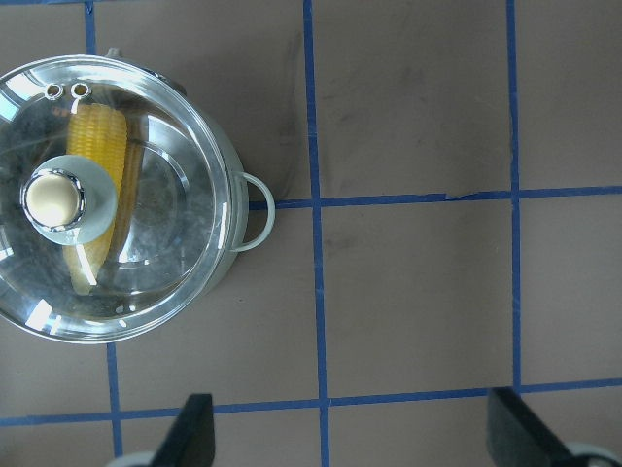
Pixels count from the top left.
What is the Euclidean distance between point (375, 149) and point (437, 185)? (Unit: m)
0.085 meters
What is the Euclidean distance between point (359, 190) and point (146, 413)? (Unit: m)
0.360 meters
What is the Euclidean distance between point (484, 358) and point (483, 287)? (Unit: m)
0.087 meters
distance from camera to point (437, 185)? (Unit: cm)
52.8 centimeters
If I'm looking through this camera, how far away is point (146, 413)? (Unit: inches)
20.7 inches
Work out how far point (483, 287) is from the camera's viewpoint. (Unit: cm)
53.9 centimeters
